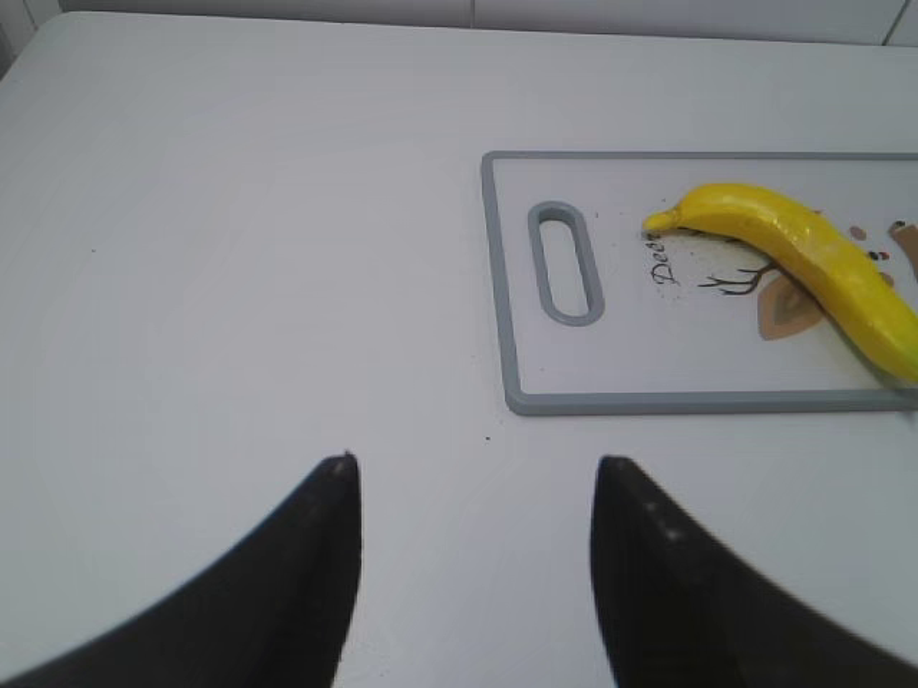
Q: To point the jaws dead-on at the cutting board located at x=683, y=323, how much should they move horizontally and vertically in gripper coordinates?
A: Right 132 millimeters, down 79 millimeters.
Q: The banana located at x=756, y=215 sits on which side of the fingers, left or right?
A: Right.
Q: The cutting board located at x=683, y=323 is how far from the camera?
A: About 434 millimeters.
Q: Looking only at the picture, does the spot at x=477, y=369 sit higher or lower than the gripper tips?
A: Higher.
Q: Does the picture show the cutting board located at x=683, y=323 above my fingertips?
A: Yes.
